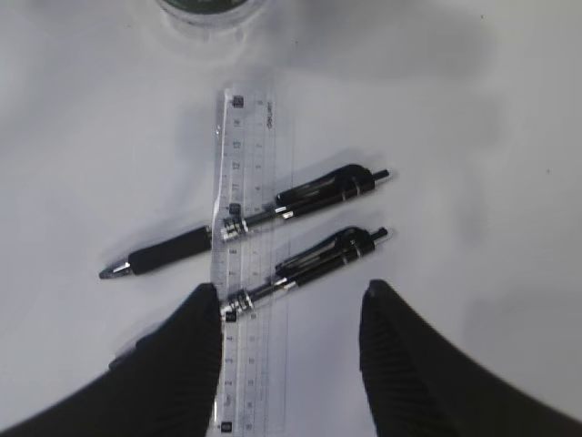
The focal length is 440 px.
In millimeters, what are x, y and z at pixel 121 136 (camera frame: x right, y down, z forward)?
(-85, -32, 222)

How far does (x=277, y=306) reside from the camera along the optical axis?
0.225 m

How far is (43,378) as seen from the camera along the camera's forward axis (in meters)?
0.218

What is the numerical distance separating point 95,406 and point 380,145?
0.617ft

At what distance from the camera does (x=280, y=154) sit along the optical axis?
22.6 cm

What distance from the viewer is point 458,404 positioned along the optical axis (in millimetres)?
66

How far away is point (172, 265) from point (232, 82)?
0.317ft

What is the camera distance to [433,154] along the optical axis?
0.231 m

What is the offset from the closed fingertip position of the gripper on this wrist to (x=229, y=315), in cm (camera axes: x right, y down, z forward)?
(-2.9, 2.9, 9.2)

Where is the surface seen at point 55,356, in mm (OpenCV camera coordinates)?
(-115, 75, 219)

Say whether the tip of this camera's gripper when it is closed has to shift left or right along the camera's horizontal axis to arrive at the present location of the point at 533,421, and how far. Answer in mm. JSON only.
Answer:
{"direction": "right", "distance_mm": 34}

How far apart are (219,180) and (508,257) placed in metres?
0.154

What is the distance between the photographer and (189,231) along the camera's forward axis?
0.716 ft

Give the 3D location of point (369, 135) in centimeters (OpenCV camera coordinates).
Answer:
(3.9, -3.4, 22.9)

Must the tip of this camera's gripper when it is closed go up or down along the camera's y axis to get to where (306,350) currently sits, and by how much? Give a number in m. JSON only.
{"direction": "down", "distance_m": 0.050}

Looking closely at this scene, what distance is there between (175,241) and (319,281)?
7.4 cm

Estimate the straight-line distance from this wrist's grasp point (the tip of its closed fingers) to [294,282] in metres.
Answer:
0.098

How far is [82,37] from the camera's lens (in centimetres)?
22.2

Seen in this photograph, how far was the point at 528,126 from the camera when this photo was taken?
0.234 metres

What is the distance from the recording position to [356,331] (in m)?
0.227

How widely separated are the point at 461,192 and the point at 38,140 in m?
0.213

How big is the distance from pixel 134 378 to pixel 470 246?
0.642 ft
